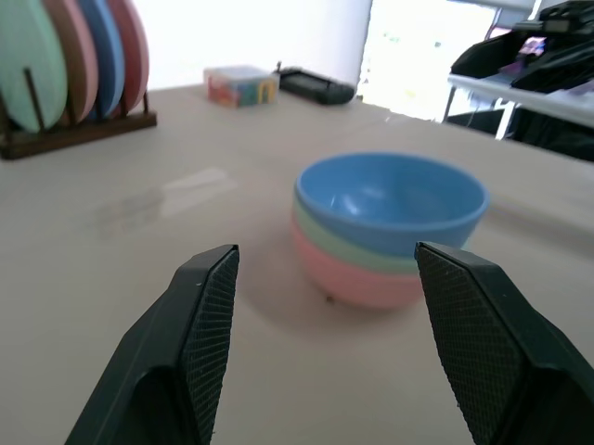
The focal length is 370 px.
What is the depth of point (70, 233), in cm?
33.3
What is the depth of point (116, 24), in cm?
46.7
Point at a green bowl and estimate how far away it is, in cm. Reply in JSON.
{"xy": [342, 243], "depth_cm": 22.6}
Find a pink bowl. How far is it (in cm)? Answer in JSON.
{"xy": [357, 283], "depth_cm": 24.1}
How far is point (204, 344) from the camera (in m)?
0.069
